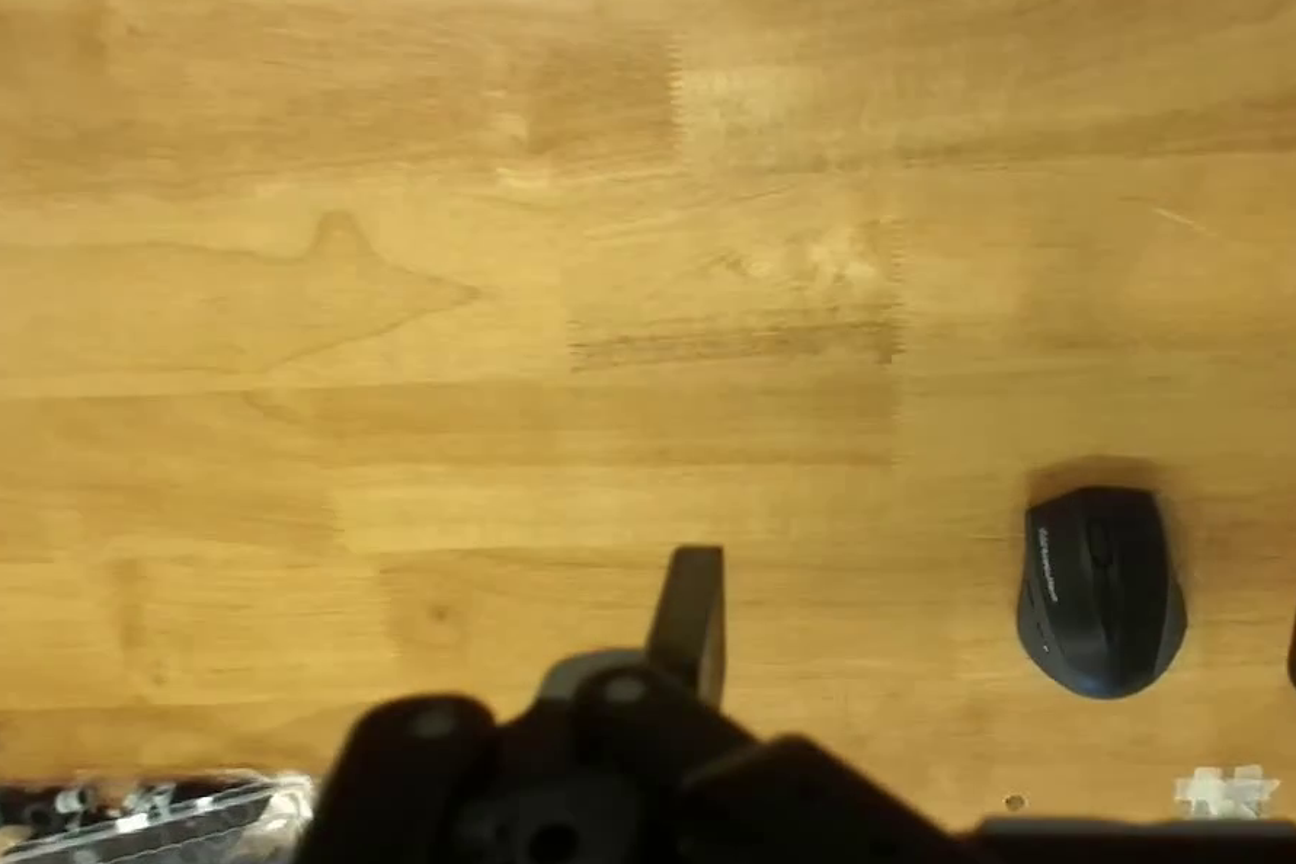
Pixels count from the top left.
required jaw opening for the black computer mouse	6.5 cm
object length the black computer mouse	9.2 cm
